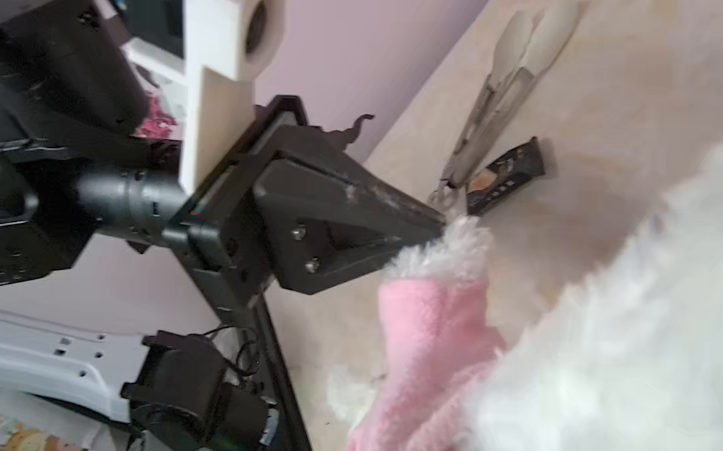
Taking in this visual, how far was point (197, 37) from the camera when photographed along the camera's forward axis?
14.9 centimetres

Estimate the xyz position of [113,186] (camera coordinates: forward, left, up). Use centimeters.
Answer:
(23.7, 12.8, 1.8)

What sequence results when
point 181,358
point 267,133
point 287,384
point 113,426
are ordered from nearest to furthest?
point 267,133
point 181,358
point 287,384
point 113,426

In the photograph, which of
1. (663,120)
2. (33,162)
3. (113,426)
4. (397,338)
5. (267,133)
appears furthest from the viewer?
(113,426)

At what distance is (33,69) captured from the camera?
198 mm

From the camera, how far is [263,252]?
0.211 meters

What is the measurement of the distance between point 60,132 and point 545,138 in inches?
14.90

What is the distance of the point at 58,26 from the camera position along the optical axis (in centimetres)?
19.5

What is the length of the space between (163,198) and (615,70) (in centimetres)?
39.0

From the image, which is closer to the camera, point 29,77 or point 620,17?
point 29,77

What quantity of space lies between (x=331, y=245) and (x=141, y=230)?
101 millimetres

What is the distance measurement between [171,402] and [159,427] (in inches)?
1.09

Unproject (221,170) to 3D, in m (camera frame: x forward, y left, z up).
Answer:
(0.201, 0.061, 0.022)

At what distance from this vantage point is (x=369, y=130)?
0.759 metres

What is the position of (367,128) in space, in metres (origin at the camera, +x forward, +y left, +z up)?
(0.757, -0.010, 0.149)

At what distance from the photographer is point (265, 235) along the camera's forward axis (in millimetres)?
205

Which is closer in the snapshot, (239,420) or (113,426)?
(239,420)

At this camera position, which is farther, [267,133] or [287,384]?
[287,384]

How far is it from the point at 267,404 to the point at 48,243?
292 millimetres

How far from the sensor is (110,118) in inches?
8.61

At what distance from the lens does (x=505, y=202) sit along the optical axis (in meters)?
0.414

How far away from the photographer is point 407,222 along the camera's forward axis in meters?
0.187

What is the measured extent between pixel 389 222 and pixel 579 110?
307mm
